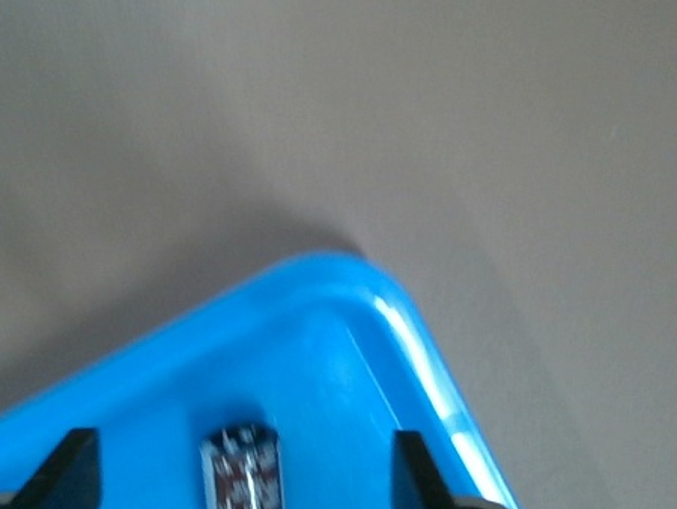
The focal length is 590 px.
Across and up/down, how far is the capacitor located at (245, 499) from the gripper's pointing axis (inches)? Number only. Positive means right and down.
-0.1, 1.3
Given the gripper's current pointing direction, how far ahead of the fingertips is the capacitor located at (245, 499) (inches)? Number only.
1.7
